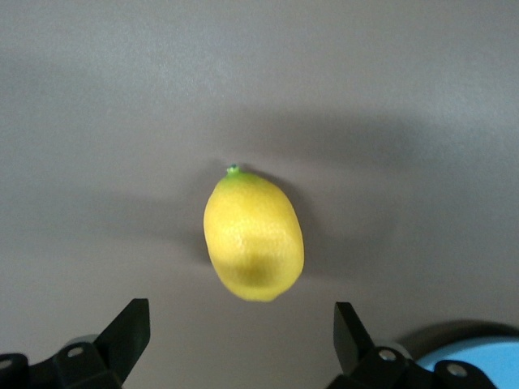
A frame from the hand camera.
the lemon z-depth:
0.180 meters
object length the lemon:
0.090 meters
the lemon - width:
0.058 meters
